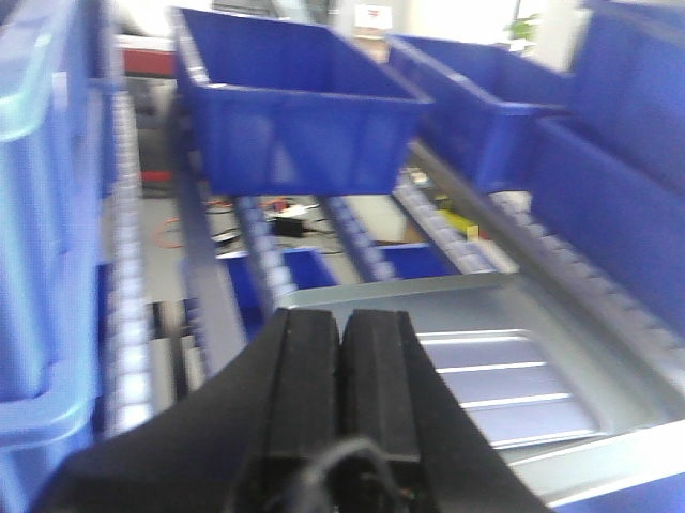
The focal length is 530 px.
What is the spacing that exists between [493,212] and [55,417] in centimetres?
71.5

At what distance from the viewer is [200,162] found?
0.766 metres

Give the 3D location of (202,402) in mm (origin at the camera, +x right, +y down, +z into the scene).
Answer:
(-19, 26, 81)

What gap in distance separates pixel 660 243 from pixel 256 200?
0.546 meters

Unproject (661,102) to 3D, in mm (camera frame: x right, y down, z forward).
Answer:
(414, -162, 661)

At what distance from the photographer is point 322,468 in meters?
0.075

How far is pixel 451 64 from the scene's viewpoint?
117.1cm

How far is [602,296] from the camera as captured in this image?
691 millimetres

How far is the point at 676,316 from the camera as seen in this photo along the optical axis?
2.037 feet

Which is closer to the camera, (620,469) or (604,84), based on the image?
(620,469)

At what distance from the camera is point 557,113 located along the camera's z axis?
0.841 m

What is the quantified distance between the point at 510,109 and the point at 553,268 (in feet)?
0.841

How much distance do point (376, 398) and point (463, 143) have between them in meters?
0.856

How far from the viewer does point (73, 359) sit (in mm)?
296

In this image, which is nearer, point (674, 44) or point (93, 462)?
point (93, 462)

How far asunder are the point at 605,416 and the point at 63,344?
49.0cm

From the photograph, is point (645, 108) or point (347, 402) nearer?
point (347, 402)

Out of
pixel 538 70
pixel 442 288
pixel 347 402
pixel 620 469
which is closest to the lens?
pixel 347 402

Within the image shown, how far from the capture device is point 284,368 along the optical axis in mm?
92

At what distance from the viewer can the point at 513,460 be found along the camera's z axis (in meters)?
0.451

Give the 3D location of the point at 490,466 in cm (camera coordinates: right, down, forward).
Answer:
(2.2, 3.1, 7.1)

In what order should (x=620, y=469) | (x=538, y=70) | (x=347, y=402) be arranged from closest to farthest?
(x=347, y=402) < (x=620, y=469) < (x=538, y=70)

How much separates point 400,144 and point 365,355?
75.9cm
